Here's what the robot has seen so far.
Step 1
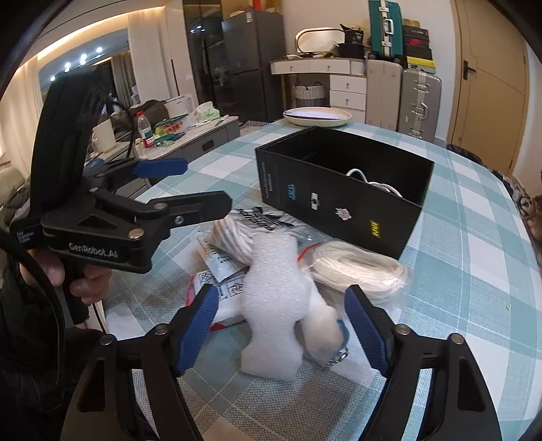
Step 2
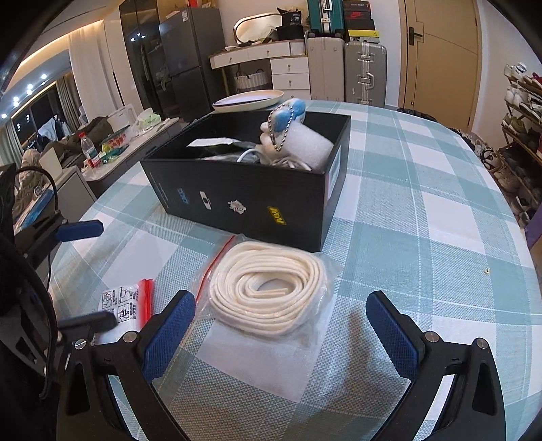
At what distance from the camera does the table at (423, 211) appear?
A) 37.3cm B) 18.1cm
B) 18.1cm
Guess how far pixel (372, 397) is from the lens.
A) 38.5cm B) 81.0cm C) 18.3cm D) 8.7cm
D) 8.7cm
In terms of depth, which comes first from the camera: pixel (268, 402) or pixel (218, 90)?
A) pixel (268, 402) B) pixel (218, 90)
A) pixel (268, 402)
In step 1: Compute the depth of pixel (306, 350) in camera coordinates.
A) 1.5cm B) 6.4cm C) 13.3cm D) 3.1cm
C) 13.3cm
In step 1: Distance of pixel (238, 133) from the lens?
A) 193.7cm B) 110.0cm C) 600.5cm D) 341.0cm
B) 110.0cm
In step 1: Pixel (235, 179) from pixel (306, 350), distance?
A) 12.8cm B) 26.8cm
B) 26.8cm
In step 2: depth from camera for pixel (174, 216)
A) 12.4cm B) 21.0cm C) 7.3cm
B) 21.0cm
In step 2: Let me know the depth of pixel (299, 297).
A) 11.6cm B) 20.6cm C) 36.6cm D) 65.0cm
A) 11.6cm
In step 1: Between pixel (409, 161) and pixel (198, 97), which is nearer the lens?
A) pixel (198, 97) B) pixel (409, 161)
B) pixel (409, 161)
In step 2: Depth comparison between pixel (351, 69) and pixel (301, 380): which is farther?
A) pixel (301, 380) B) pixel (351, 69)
B) pixel (351, 69)
